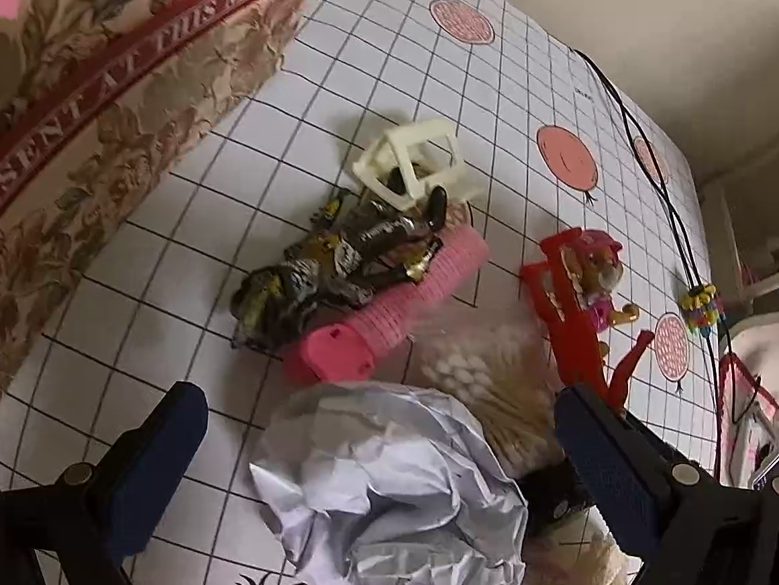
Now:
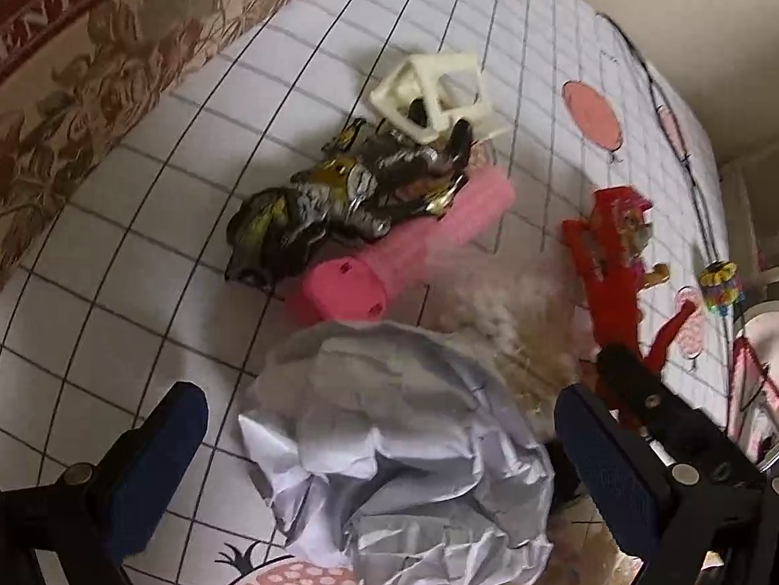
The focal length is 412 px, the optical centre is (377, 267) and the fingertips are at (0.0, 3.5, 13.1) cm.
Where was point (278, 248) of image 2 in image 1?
[276, 319]
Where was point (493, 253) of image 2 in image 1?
[472, 304]
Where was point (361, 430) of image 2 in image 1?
[355, 473]
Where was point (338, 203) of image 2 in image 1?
[327, 275]
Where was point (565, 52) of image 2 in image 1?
[539, 96]
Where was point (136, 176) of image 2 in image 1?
[144, 251]
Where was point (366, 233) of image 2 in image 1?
[352, 301]
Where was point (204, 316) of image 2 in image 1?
[214, 378]
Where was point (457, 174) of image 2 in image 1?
[433, 240]
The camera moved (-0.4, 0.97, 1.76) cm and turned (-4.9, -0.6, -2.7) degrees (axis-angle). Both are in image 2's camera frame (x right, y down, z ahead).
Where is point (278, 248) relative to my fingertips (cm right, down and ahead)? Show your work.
Match in image 1: (276, 319)
Lens distortion: too large to triangulate
Depth ~ 11.7 cm
Right of the camera = (x - centre x) * depth / focal length = (278 - 377) * 11.7 / 412 = -2.8 cm
Down from the camera = (y - centre y) * depth / focal length = (248 - 267) * 11.7 / 412 = -0.5 cm
Offset = (right, down, depth) - fingertips = (-2.8, -0.5, 11.7) - (0.0, 3.5, 13.1) = (-2.8, -4.0, -1.4) cm
Would the fingertips close on that exact spot? no
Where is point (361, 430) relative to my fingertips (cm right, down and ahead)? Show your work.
Match in image 1: (355, 473)
Lens distortion: too large to triangulate
Depth ~ 8.8 cm
Right of the camera ~ -0.3 cm
Down from the camera ~ 3.7 cm
Offset = (right, down, depth) - fingertips = (-0.3, 3.7, 8.8) - (0.0, 3.5, 13.1) = (-0.3, 0.2, -4.3) cm
Would the fingertips close on that exact spot? maybe
